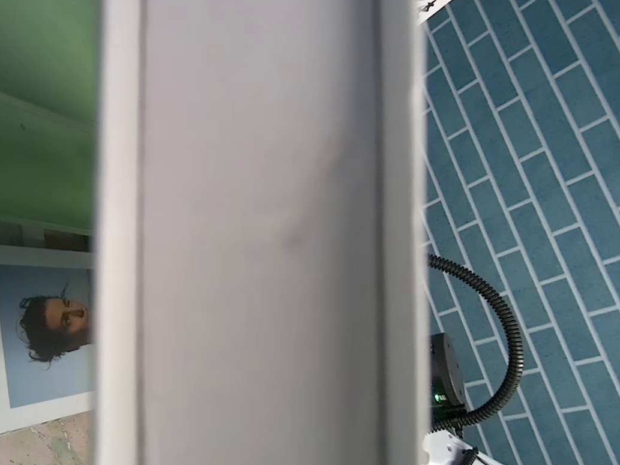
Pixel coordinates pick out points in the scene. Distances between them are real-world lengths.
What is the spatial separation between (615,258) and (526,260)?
11.0cm

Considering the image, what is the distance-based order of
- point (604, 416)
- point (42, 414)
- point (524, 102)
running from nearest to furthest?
point (42, 414), point (604, 416), point (524, 102)

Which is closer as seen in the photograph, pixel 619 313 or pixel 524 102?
pixel 619 313

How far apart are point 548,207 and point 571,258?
82 millimetres

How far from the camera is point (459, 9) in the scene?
825mm

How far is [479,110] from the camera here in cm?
79.6

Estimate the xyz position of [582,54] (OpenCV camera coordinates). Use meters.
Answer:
(0.408, -0.247, 0.733)

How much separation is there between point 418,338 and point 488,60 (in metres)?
0.828

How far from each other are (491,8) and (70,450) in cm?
91.5

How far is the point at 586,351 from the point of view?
689mm

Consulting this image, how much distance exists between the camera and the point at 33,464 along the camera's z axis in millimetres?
382

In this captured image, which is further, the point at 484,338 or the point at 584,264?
the point at 484,338

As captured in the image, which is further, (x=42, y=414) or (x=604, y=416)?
(x=604, y=416)

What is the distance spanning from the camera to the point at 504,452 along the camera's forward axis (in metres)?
0.726

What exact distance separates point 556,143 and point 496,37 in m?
0.203

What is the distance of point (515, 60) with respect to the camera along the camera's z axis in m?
0.776

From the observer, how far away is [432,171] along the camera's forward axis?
2.711 feet

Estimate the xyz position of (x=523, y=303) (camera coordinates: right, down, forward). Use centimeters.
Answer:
(35.1, 11.9, 73.6)

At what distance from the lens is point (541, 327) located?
0.720 meters

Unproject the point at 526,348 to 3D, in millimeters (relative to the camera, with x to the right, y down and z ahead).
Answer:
(357, 189, 727)

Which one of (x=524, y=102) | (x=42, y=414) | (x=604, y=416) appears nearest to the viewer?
(x=42, y=414)

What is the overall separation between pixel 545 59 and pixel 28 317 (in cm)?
83.1

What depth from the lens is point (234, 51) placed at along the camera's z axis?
0.068 m
